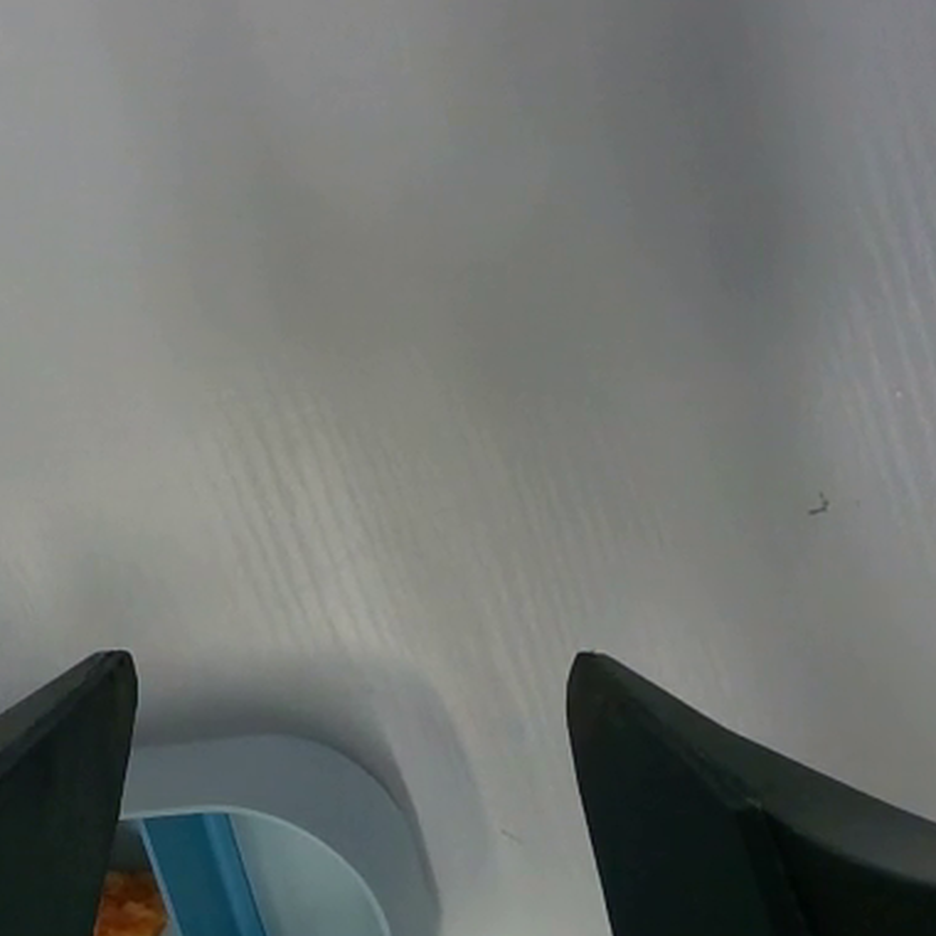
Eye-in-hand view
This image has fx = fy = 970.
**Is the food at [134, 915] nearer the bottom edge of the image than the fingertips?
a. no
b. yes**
b.

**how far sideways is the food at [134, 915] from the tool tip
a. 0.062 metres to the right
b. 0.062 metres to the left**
b.

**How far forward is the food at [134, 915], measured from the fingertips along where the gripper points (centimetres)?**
1.6 centimetres

